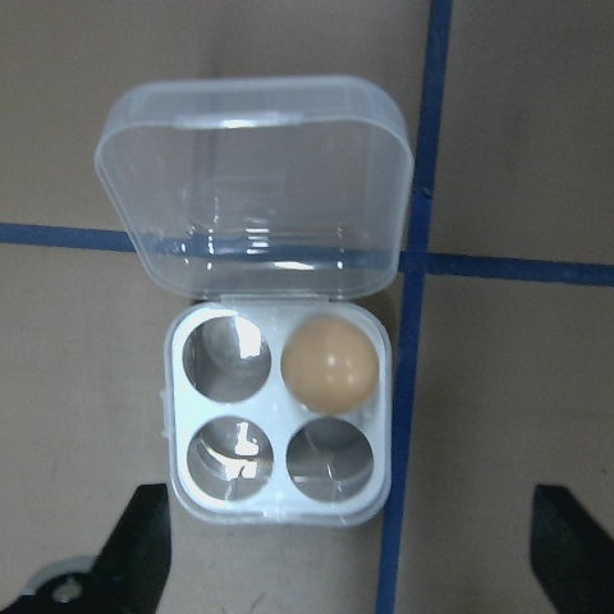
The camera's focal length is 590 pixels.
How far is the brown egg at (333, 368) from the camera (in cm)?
24.1
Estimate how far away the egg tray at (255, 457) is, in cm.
26.9
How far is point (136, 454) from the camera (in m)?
0.309
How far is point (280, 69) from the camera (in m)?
0.275
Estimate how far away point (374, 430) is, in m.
0.267
